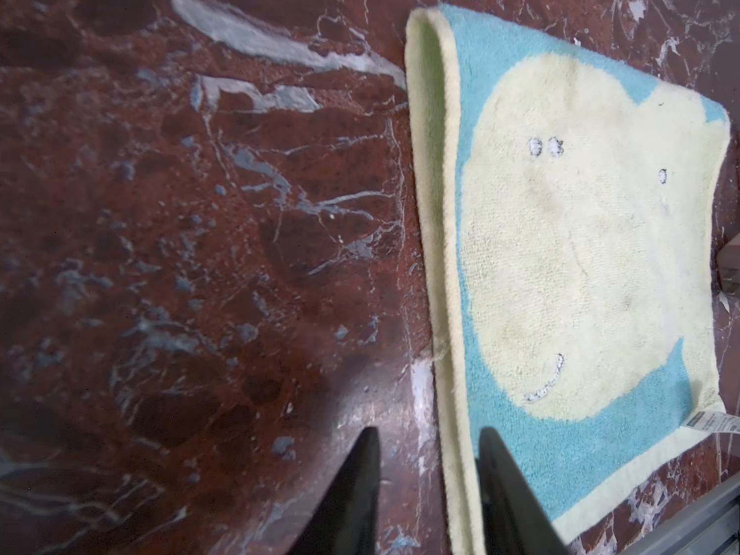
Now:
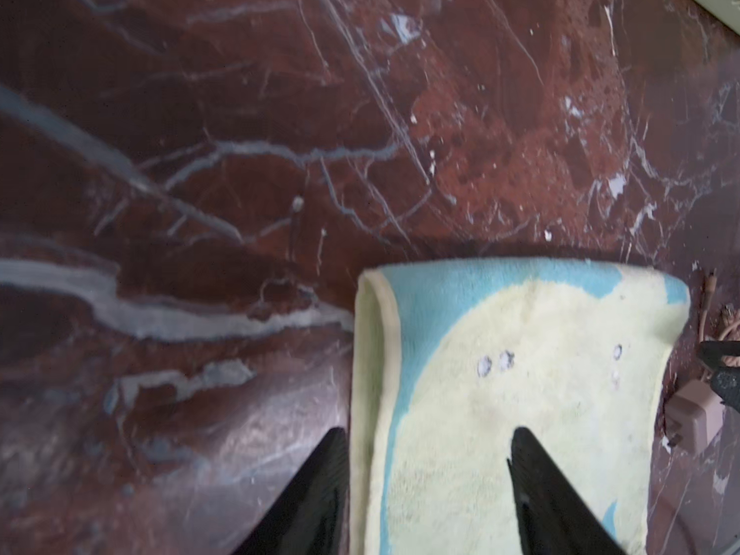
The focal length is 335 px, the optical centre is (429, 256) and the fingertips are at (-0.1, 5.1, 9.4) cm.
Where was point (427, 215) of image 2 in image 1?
out of view
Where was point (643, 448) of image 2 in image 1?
[703, 286]
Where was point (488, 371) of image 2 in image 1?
[539, 152]
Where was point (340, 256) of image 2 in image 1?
[385, 10]
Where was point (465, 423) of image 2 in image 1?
[525, 201]
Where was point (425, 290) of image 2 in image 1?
[473, 26]
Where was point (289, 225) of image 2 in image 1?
out of view
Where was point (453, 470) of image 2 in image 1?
[520, 247]
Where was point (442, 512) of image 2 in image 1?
[515, 283]
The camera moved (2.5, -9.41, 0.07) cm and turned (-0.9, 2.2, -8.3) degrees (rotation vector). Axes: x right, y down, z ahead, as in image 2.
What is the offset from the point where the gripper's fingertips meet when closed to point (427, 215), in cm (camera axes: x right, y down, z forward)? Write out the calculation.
In image 1: out of view, so can't triangulate
Estimated depth: about 14.8 cm
Right of the camera = (x - centre x) * depth / focal length = (427 - 429) * 14.8 / 335 = -0.1 cm
Down from the camera = (y - centre y) * depth / focal length = (215 - 256) * 14.8 / 335 = -1.8 cm
Offset = (right, down, depth) - fingertips = (-0.1, -1.8, 14.8) - (-0.1, 5.1, 9.4) = (0.0, -6.9, 5.4) cm
Between the fingers? no
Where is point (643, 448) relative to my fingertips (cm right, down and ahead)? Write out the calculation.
In image 1: (703, 286)
Lens distortion: small, but non-square pixels can throw off triangulation
Estimated depth: about 26.5 cm
Right of the camera: about 17.0 cm
Down from the camera: about 14.2 cm
Offset = (right, down, depth) - fingertips = (17.0, 14.2, 26.5) - (-0.1, 5.1, 9.4) = (17.1, 9.1, 17.1) cm
Between the fingers? no
